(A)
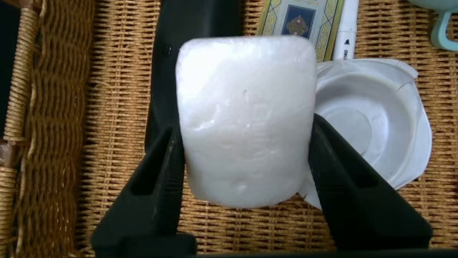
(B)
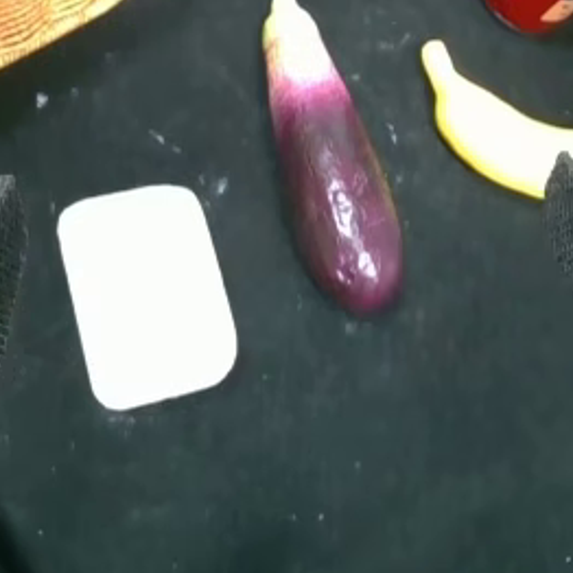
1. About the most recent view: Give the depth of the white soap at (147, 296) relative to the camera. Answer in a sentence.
The depth of the white soap at (147, 296) is 28.1 centimeters.
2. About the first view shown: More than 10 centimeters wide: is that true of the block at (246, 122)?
no
